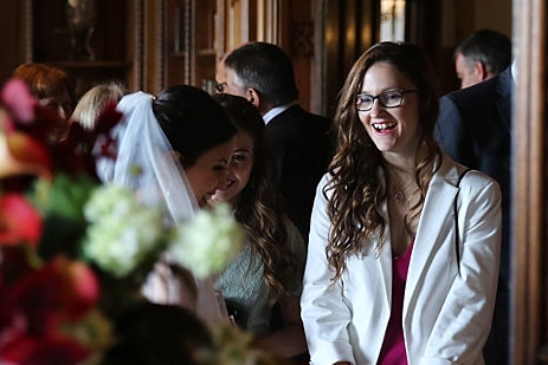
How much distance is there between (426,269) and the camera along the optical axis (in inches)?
111

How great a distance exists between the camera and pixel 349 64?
248 inches

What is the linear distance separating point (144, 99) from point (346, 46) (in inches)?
136

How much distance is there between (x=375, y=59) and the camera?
10.3 feet

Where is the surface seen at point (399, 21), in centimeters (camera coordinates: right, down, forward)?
(67, -86, 722)

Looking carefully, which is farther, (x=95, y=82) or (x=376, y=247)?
(x=95, y=82)

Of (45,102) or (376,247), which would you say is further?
(45,102)

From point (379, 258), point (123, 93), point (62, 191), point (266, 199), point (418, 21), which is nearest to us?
point (62, 191)

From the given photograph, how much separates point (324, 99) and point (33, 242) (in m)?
4.92

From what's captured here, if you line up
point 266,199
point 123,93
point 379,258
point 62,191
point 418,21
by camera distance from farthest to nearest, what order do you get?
point 418,21 → point 123,93 → point 266,199 → point 379,258 → point 62,191

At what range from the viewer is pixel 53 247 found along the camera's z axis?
1406mm

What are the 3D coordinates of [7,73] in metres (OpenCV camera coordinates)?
(-0.33, -0.14, 1.69)

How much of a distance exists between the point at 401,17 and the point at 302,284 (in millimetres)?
4047

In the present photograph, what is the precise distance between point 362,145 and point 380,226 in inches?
9.4

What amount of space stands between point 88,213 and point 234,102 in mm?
2197

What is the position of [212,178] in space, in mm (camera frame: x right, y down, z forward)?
(-140, -8, 3059)

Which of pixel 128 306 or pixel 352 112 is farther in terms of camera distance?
pixel 352 112

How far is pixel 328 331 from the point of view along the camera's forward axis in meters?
2.85

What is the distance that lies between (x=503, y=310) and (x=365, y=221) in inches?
35.9

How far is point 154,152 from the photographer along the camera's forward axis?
9.28 ft

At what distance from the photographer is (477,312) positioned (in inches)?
109

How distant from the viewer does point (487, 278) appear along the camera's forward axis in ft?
9.31

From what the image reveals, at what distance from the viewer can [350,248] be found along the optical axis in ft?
9.51
